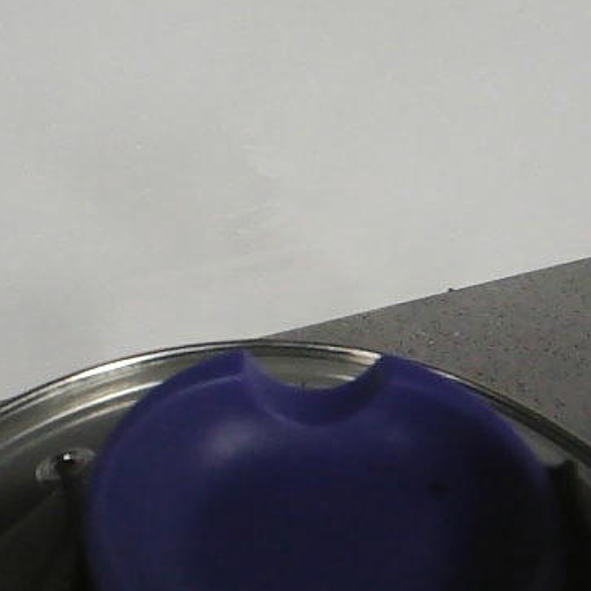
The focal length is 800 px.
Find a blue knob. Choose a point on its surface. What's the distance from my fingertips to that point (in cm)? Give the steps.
Where the fingertips would meet: at (330, 515), depth ≈ 11.6 cm
Blue knob: at (337, 547), depth ≈ 10.7 cm
Ahead = object depth - fingertip depth = 10.7 - 11.6 = -0.9 cm
Right of the fingertips ≈ 0.1 cm
Down from the fingertips ≈ 0.2 cm
Total distance = √(ahead² + right² + down²) = √((-0.9)² + 0.1² + 0.2²) = 0.9 cm
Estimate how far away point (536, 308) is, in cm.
50.9
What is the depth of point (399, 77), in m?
0.406
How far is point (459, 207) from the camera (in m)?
0.477
